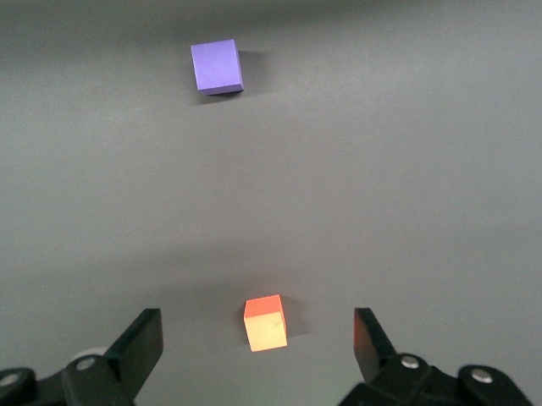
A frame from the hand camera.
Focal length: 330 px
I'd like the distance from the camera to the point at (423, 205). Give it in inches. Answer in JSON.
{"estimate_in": 21.7}
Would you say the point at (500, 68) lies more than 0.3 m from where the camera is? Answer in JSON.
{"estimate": true}
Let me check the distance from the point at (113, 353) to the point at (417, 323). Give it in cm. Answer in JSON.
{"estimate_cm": 59.9}
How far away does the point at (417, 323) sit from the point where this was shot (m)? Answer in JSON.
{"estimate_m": 0.594}
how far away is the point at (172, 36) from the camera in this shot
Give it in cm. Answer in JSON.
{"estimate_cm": 49.8}
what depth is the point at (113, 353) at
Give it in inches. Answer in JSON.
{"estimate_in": 4.5}
